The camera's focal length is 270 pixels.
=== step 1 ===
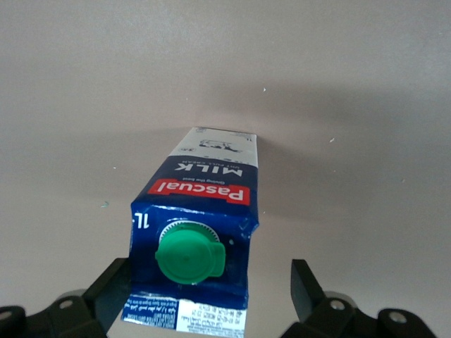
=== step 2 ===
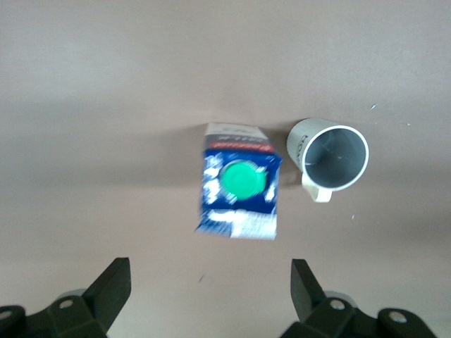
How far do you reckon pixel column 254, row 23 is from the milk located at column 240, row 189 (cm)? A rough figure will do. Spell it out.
twenty-six centimetres
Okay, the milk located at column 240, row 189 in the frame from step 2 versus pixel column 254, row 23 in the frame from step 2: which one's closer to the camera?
the milk located at column 240, row 189 in the frame from step 2
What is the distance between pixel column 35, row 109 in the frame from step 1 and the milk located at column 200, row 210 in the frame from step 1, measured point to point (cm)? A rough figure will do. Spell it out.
twenty-nine centimetres
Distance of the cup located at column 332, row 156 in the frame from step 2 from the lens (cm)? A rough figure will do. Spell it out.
forty centimetres
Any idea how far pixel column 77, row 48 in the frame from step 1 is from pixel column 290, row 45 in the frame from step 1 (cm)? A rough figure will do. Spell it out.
twenty-three centimetres
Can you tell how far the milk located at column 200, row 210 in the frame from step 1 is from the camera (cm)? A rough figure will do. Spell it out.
fourteen centimetres
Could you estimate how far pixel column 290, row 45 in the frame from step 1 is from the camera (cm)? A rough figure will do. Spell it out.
twenty-eight centimetres
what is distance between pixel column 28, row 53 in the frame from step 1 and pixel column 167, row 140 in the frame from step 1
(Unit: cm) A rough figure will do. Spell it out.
eighteen centimetres
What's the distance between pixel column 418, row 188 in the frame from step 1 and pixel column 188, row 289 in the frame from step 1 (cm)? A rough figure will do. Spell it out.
thirty-one centimetres
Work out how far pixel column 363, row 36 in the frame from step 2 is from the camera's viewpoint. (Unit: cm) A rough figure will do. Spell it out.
thirty-eight centimetres
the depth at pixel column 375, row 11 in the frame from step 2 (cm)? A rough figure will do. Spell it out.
thirty-seven centimetres
